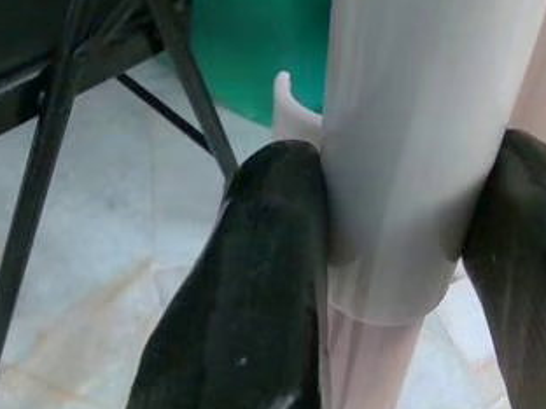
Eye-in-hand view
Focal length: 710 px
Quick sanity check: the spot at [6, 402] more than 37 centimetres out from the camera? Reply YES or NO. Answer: YES
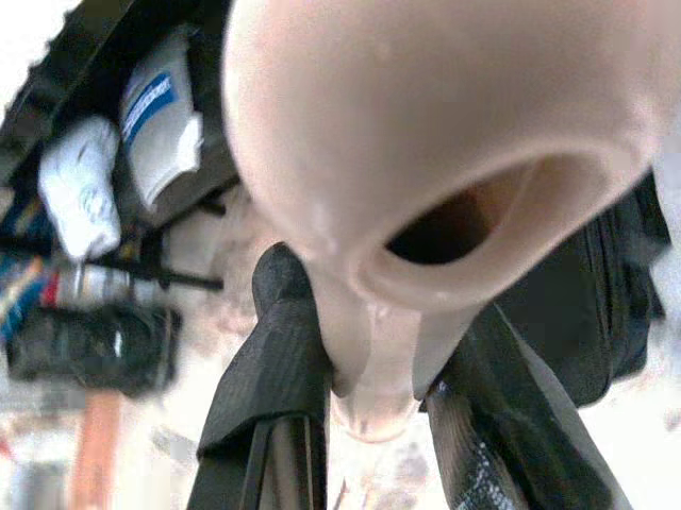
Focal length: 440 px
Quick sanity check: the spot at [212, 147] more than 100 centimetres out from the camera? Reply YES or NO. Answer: NO
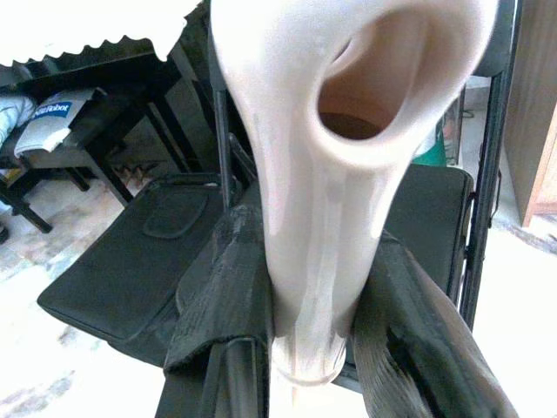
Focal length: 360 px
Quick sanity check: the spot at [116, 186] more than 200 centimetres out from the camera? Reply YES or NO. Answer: NO
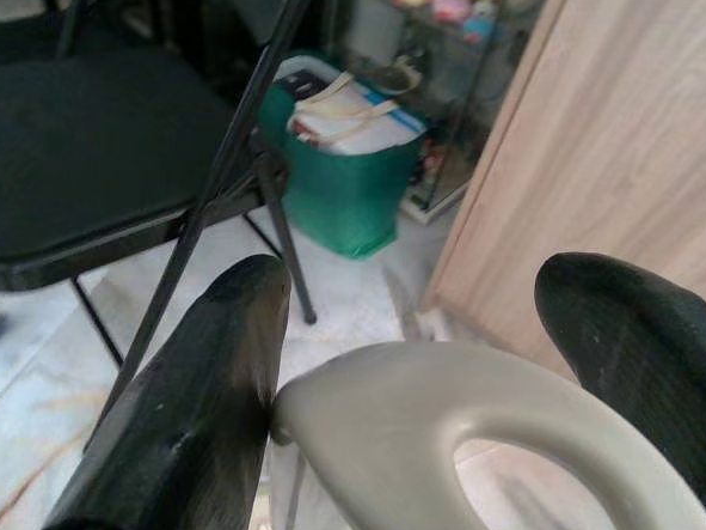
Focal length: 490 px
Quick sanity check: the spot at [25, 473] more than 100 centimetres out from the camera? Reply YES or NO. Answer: NO
